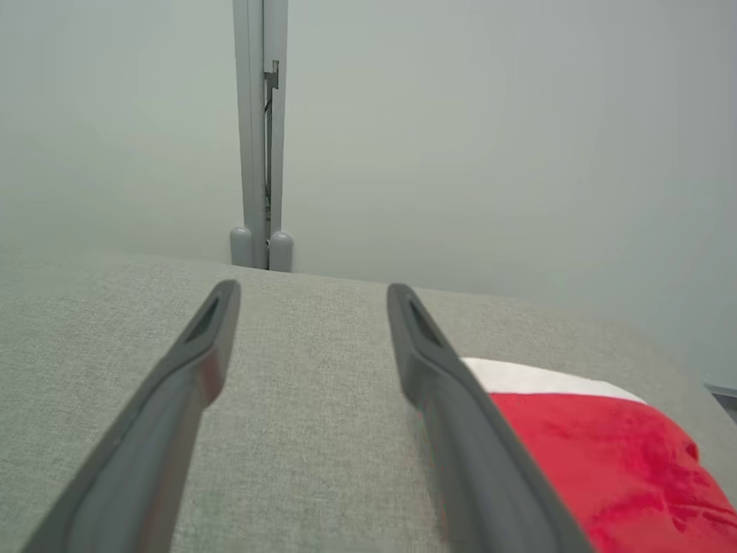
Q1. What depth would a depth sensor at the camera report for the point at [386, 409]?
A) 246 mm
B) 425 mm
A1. A

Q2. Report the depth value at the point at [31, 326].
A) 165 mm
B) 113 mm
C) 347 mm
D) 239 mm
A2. D

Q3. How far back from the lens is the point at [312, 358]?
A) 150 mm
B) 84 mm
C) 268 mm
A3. C

